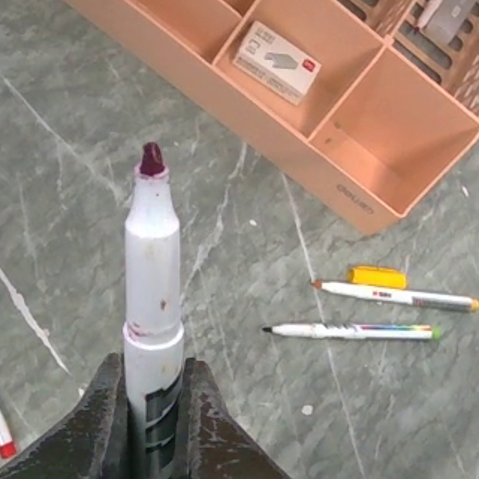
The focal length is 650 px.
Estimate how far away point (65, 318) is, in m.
0.39
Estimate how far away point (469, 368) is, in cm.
47.2
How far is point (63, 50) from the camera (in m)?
0.43
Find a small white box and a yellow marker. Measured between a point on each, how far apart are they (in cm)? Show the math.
Small white box: pixel (271, 57), depth: about 43.0 cm
Yellow marker: pixel (364, 274), depth: about 45.3 cm
Gap in the image plane: about 15.9 cm
Depth gap = 45.3 - 43.0 = 2.3 cm
Total distance = sqrt(gap in the image plane^2 + depth gap^2) = sqrt(15.9^2 + 2.3^2) = 16.1 cm
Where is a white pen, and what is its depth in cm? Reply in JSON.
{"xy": [425, 300], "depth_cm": 46.7}
